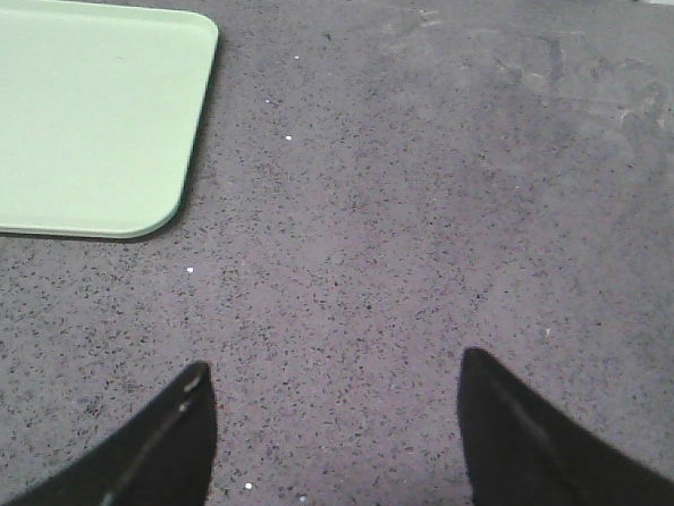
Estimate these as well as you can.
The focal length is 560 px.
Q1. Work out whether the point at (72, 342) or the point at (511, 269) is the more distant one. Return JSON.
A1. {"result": "point at (511, 269)"}

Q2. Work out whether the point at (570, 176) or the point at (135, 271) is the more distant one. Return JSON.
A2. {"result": "point at (570, 176)"}

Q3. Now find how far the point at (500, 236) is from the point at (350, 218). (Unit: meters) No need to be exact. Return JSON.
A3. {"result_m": 0.11}

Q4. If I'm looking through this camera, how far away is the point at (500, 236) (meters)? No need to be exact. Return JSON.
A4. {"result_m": 0.40}

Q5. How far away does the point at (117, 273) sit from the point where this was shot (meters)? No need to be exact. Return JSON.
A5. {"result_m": 0.35}

